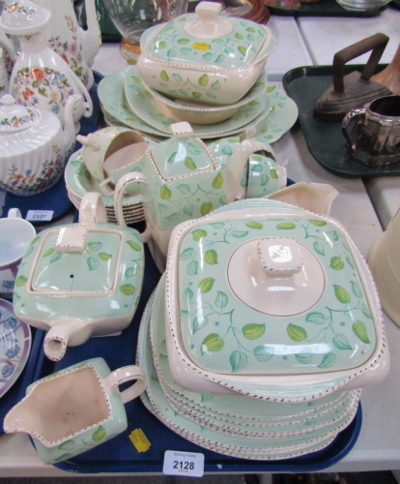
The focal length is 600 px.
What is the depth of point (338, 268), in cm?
53.0
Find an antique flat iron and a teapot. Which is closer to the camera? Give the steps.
Antique flat iron: pixel (353, 81), depth: about 94.3 cm
Teapot: pixel (79, 279), depth: about 58.8 cm
Comparison: 58.8 < 94.3
Closer to the camera: teapot
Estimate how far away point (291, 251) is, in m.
0.502
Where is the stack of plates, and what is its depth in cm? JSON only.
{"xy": [238, 409], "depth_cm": 54.1}
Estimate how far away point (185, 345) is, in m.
0.503
